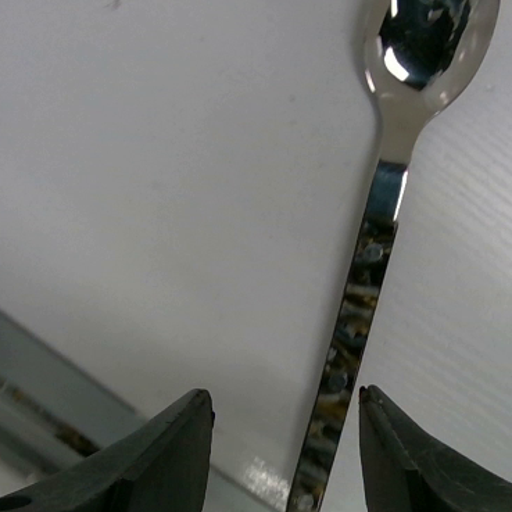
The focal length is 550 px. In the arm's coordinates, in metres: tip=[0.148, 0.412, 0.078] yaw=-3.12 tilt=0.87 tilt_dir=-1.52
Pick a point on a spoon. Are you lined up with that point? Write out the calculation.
Spoon: pixel (426, 39)
Where the gripper would land if lowered vertically: (295, 383)
Gap right in the image ~ 0.044 m
Gap up in the image ~ 0.110 m
Image right, in the arm's axes = (cos(yaw), sin(yaw)) = (cos(-3.12), sin(-3.12)) = (-1.000, -0.022)
Image up, in the arm's axes = (-sin(yaw), cos(yaw)) = (0.022, -1.000)
Move = gap right * image right + gap up * image up = 0.044 * (-1.000, -0.022) + 0.110 * (0.022, -1.000) = (-0.042, -0.111) m
Goal = tip + move = (0.148, 0.412) + (-0.042, -0.111) = (0.106, 0.301) m
Length of the move = sqrt((-0.042)**2 + (-0.111)**2) = 0.119 m
Lined up (within 0.02 m)? 0.119 >= 0.02, so no
